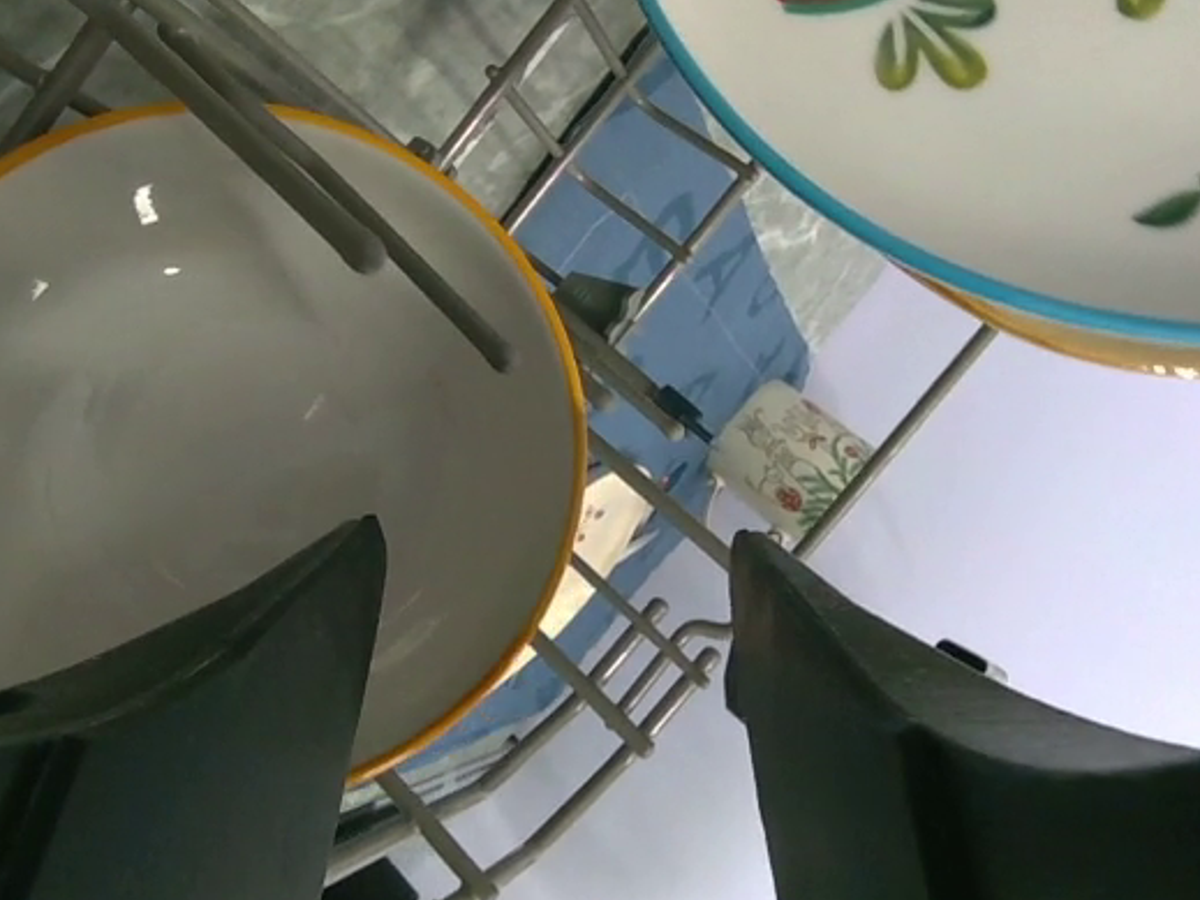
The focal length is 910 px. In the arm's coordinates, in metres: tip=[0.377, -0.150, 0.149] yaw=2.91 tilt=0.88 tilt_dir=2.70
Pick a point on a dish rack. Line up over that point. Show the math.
Dish rack: at (193, 49)
Where the gripper would land: (365, 379)
Error right in the picture ≈ 0.010 m, ignoring height (the point only appears left of the landing spot because of the viewpoint)
Error up in the picture ≈ 0.045 m
Picture right, in the arm's axes = (cos(yaw), sin(yaw)) = (cos(2.91), sin(2.91)) = (-0.973, 0.230)
Picture up, in the arm's axes = (-sin(yaw), cos(yaw)) = (-0.230, -0.973)
Move = error right × picture right + error up × picture up = 0.010 × (-0.973, 0.230) + 0.045 × (-0.230, -0.973) = (-0.020, -0.041) m
Goal = tip + move = (0.377, -0.150) + (-0.020, -0.041) = (0.357, -0.191) m
Length of the move = √((-0.020)² + (-0.041)²) = 0.046 m
Already lined up (within 0.02 m)? 0.046 ≥ 0.02, so no
